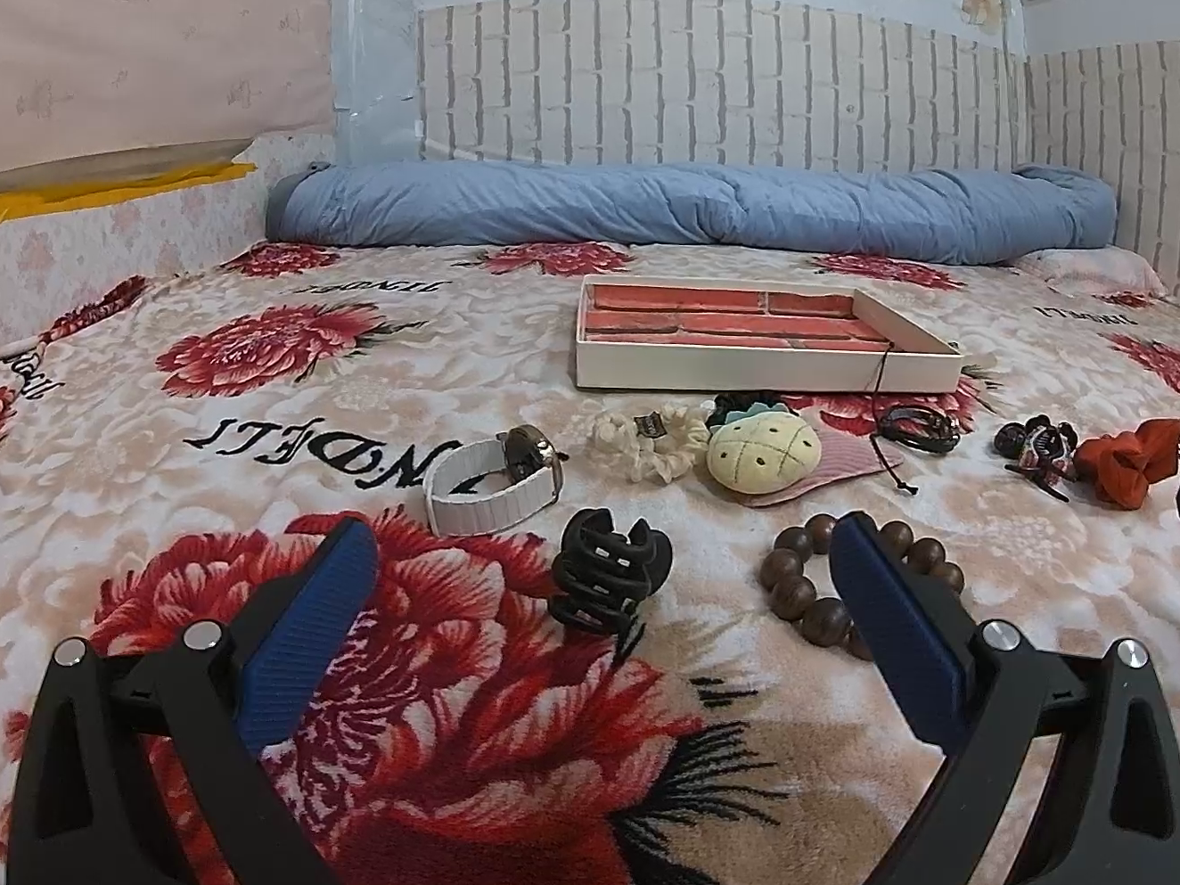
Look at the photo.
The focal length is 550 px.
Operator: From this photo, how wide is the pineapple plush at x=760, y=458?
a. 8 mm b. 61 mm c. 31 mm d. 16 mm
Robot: b
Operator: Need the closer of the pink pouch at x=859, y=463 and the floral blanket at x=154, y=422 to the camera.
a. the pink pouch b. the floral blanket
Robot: a
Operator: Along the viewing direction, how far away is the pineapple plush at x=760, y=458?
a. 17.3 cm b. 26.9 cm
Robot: b
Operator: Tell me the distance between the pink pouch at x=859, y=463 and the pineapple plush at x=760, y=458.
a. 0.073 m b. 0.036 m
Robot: a
